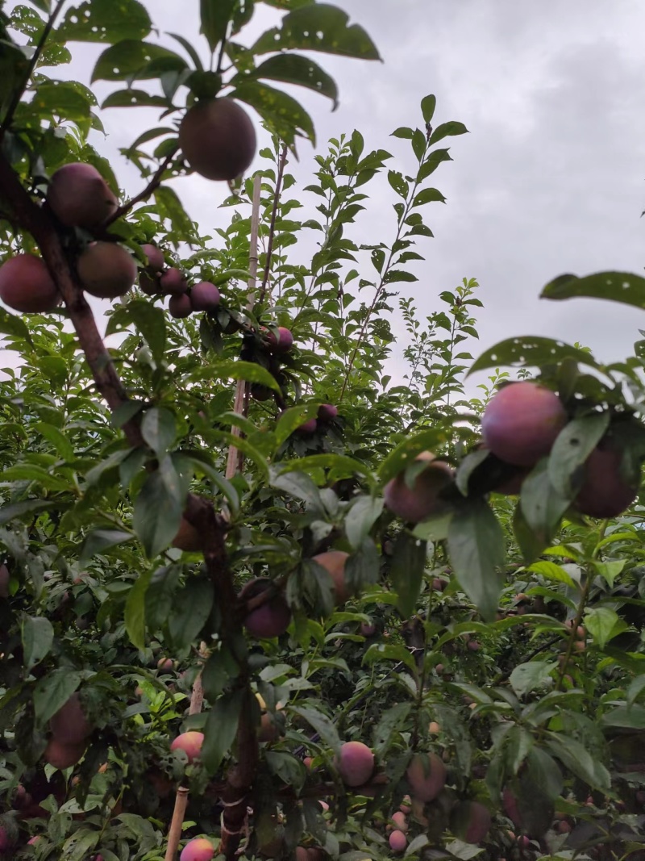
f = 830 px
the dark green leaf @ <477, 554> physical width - 0.033 metres
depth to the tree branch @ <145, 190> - 0.623 metres
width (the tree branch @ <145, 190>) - 0.006 metres
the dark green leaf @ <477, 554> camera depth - 0.513 metres
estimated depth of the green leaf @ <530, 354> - 0.535 metres
